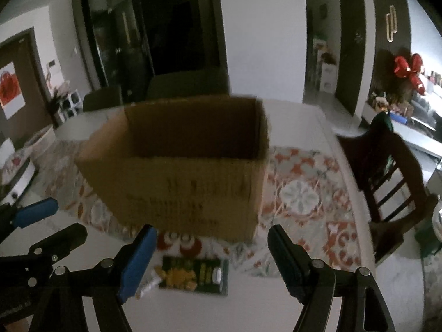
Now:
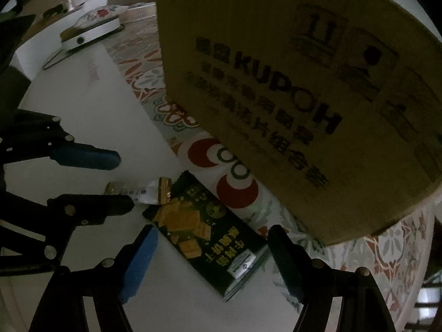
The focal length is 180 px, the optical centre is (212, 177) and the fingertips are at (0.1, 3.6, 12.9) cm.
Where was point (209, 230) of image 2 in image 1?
[192, 272]
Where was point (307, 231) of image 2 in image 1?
[237, 240]
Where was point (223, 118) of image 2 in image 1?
[160, 220]
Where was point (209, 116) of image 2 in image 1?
[152, 223]
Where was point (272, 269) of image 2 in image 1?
[233, 268]
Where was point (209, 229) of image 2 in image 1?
[192, 272]
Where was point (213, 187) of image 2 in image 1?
[179, 254]
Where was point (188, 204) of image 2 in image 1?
[175, 269]
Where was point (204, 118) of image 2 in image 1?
[150, 224]
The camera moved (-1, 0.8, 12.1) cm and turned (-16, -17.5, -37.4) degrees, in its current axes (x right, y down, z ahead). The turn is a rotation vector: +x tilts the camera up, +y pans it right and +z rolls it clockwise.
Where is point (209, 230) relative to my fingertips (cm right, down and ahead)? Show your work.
Same point in image 1: (192, 272)
Lens distortion: too large to triangulate
Estimated depth ≈ 11.5 cm
Right of the camera ≈ -0.3 cm
Down from the camera ≈ 3.5 cm
Offset = (right, down, depth) - fingertips = (-0.3, 3.5, 11.5) - (0.1, 3.6, 12.9) = (-0.4, -0.1, -1.4) cm
Between the fingers? yes
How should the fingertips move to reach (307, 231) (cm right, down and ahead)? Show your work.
Same point in image 1: (237, 240)
Lens distortion: too large to triangulate
Estimated depth ≈ 12.6 cm
Right of the camera ≈ 7.6 cm
Down from the camera ≈ 4.4 cm
Offset = (right, down, depth) - fingertips = (7.6, 4.4, 12.6) - (0.1, 3.6, 12.9) = (7.5, 0.8, -0.3) cm
Between the fingers? no
